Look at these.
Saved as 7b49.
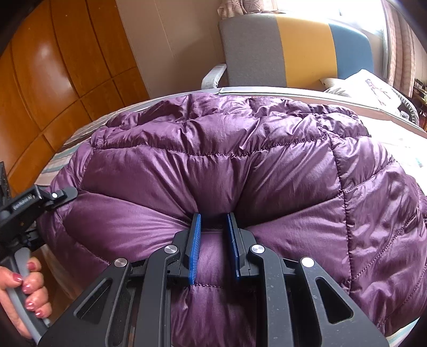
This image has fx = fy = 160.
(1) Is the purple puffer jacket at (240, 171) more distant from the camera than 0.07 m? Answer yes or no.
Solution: Yes.
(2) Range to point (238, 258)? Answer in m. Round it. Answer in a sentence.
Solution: Looking through the camera, point (238, 258) is about 0.08 m away.
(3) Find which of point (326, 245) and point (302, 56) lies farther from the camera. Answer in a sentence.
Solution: Depth comparison of point (326, 245) and point (302, 56): the farther is point (302, 56).
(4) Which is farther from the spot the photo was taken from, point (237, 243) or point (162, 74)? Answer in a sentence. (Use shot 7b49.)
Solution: Comparing how far point (237, 243) and point (162, 74) are from the camera, the farther is point (162, 74).
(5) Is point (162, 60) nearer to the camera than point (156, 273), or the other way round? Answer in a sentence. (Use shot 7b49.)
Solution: When point (156, 273) and point (162, 60) are compared by distance to the camera, the closer is point (156, 273).
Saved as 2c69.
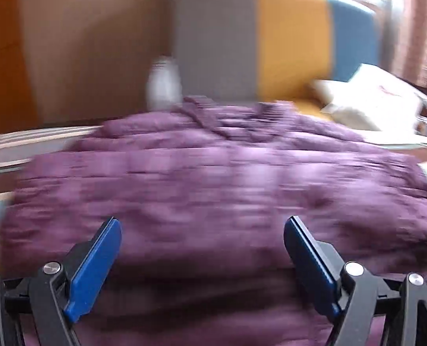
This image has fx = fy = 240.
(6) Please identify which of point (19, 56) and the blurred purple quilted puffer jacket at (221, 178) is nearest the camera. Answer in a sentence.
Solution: Of the blurred purple quilted puffer jacket at (221, 178) and point (19, 56), the one nearer the lens is the blurred purple quilted puffer jacket at (221, 178).
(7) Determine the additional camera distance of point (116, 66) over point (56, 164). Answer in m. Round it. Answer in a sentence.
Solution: Along the optical axis, point (116, 66) is offset behind point (56, 164) by 0.95 m.
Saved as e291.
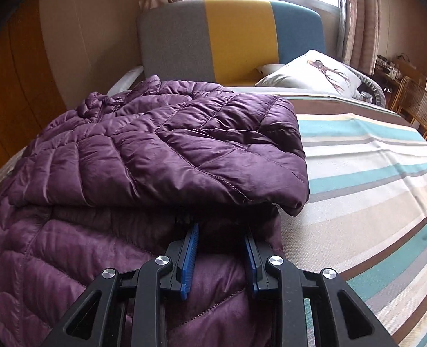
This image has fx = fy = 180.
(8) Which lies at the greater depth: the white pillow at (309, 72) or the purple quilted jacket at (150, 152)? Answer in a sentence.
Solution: Seen from the camera, of the white pillow at (309, 72) and the purple quilted jacket at (150, 152) the further one is the white pillow.
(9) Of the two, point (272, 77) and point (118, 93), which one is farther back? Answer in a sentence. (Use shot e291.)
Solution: Of the two, point (272, 77) and point (118, 93), the farther is point (272, 77).
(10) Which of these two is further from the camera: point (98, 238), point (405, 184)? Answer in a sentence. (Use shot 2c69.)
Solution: Between point (98, 238) and point (405, 184), the more distant from the lens is point (405, 184).
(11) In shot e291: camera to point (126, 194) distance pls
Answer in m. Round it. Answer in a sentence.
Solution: The scene depth at point (126, 194) is 0.11 m.
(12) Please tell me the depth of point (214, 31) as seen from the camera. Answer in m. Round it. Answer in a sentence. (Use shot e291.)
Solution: From the lens, point (214, 31) is about 0.72 m away.
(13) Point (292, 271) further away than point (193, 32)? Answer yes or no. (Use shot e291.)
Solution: No.
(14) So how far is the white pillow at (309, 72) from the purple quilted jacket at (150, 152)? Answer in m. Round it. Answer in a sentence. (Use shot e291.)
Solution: The white pillow at (309, 72) and the purple quilted jacket at (150, 152) are 0.69 m apart.
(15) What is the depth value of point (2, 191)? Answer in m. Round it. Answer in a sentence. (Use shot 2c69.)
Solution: Point (2, 191) appears at a camera distance of 0.26 m.
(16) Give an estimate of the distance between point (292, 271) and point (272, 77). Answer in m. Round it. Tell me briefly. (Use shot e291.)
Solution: Straight-line distance, point (292, 271) to point (272, 77): 0.65 m.
